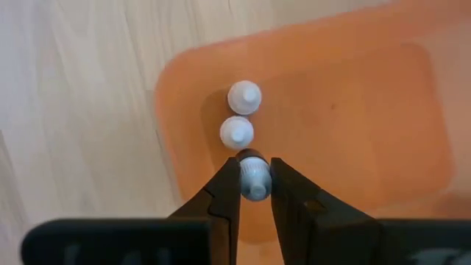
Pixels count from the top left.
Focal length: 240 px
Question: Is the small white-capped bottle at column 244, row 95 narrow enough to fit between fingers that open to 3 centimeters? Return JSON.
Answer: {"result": true}

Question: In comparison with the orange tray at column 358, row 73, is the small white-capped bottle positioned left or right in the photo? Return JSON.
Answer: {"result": "left"}

